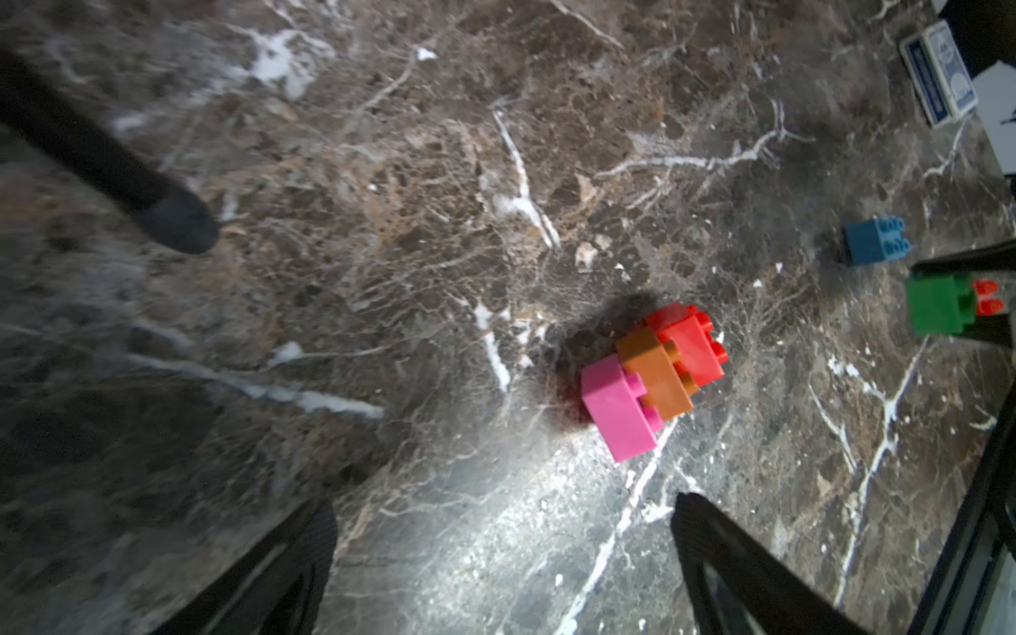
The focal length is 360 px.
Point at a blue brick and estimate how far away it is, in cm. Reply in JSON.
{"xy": [873, 239], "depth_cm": 27.4}
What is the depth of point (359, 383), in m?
0.143
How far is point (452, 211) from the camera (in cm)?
16.7
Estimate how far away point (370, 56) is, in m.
0.162
